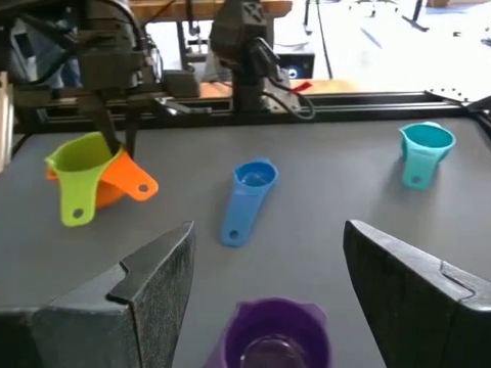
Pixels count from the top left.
Operator: If this photo is mirrored horizontally, which side of the purple cup at (274,336) will the blue cup at (429,139) be on, left or right?
Robot: Left
Operator: Sorting the purple cup at (274,336) and the blue cup at (429,139) by pixel row counted from the top, smallest first, which ends up first in the list: the purple cup at (274,336) or the blue cup at (429,139)?
Robot: The blue cup
Operator: Viewing the camera frame correctly, on which side of the gripper is the blue cup at (429,139), right or left?
Robot: Right
Operator: With a dark bar growing down from the image's top, would the blue cup at (429,139) stay uncovered longer than the purple cup at (274,336)?
Robot: No
